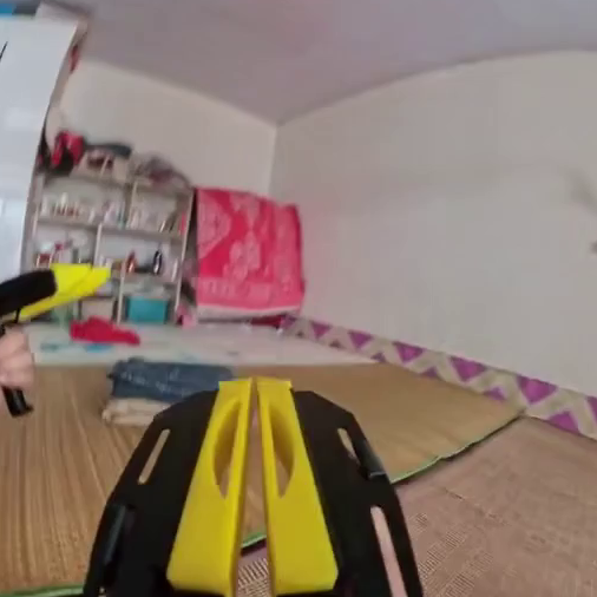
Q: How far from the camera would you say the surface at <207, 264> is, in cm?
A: about 334 cm
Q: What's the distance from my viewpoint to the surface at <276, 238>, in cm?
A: about 366 cm
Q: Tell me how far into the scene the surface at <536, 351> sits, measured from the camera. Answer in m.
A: about 1.95 m
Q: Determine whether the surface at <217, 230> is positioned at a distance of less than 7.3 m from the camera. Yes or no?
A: yes
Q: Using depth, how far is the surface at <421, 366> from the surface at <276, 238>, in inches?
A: about 79 in
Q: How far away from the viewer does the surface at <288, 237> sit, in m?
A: about 3.73 m
